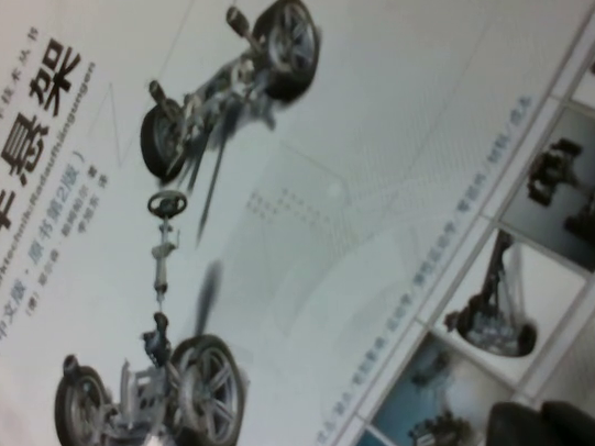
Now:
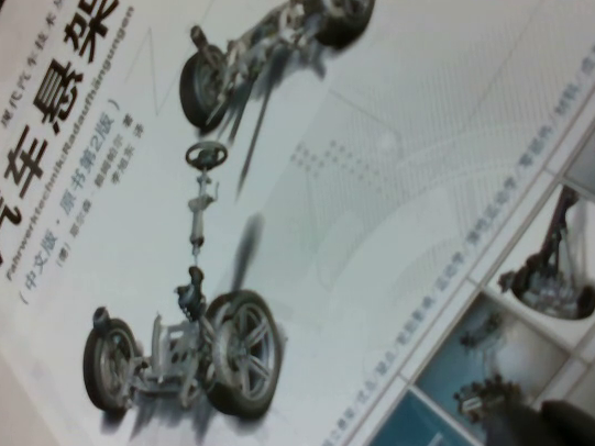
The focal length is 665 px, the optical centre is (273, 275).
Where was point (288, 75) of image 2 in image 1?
[241, 127]
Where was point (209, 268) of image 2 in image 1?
[173, 314]
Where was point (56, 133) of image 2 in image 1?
[23, 184]
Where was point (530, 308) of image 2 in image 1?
[475, 346]
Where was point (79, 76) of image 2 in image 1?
[45, 129]
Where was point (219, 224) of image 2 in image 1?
[181, 271]
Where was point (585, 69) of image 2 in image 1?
[514, 120]
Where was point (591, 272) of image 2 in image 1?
[528, 311]
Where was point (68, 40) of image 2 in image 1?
[33, 94]
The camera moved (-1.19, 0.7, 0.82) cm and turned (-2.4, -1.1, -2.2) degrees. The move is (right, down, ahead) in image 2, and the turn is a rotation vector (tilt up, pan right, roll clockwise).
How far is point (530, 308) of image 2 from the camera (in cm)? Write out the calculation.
Same point in image 1: (475, 346)
Lens distortion: small
Corrected for the turn = (475, 346) rotated by (2.4, 1.1, 2.2) degrees = (486, 326)
Parallax in x = 486 - 530 = -44 px
Pixels from centre = 486 - 273 = 213 px
Depth = (focal length · move right - pixels from centre · move ahead) / parallax = (665 · (-1.19) - 213 · 0.82) / (-44) = (-791.35 - 174.66) / (-44) = -966.01 / (-44) = 22.0 cm
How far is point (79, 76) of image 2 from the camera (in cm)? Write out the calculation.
Same point in image 1: (45, 129)
Lens distortion: small
Corrected for the turn = (45, 129) rotated by (2.4, 1.1, 2.2) degrees = (63, 92)
Parallax in x = 63 - 79 = -16 px
Pixels from centre = 63 - 273 = -210 px
Depth = (focal length · move right - pixels from centre · move ahead) / parallax = (665 · (-1.19) - (-210) · 0.82) / (-16) = (-791.35 - (-172.2)) / (-16) = -619.15 / (-16) = 38.7 cm
